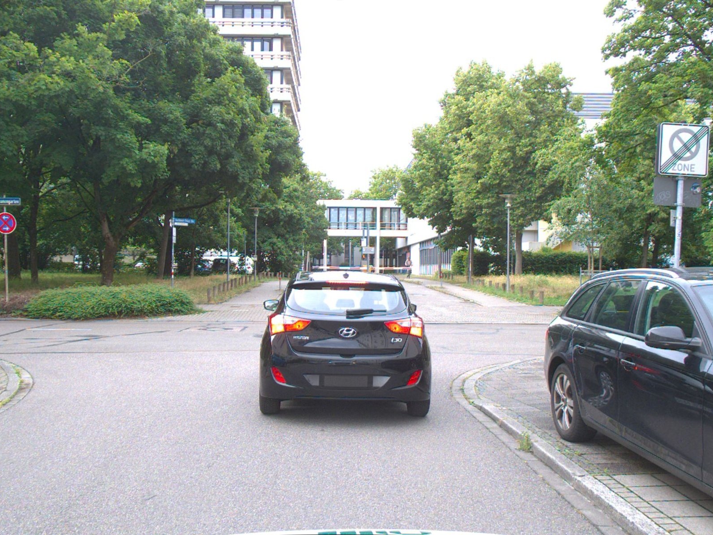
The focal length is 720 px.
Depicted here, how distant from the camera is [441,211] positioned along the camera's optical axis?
45740mm

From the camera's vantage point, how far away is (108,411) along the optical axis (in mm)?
7711

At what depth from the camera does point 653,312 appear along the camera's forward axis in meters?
5.22

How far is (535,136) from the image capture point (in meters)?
40.0

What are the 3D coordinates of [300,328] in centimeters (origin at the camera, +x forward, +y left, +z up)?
(706, 55, -57)

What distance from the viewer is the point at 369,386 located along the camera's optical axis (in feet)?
22.5

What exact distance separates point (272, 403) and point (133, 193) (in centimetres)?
2420

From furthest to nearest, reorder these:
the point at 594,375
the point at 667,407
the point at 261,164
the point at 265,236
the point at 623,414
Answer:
the point at 265,236
the point at 261,164
the point at 594,375
the point at 623,414
the point at 667,407

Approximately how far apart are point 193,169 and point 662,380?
76.6 ft

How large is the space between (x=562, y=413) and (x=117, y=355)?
8510 millimetres

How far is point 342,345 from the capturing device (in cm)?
696

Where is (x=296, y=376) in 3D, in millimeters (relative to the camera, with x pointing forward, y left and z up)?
(6926, 582, -1004)

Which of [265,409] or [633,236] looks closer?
[265,409]

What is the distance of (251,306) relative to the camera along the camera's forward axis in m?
25.5

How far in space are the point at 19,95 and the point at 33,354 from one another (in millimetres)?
9964

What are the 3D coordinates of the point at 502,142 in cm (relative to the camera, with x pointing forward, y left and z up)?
(4055, -820, 668)

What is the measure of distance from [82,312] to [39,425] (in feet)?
46.8

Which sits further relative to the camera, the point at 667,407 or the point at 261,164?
the point at 261,164

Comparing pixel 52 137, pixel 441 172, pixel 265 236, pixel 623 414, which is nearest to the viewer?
pixel 623 414

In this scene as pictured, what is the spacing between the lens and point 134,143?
2371 centimetres

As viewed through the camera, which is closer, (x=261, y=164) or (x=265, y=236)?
(x=261, y=164)

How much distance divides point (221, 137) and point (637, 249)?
33.5 metres

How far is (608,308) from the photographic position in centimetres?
600
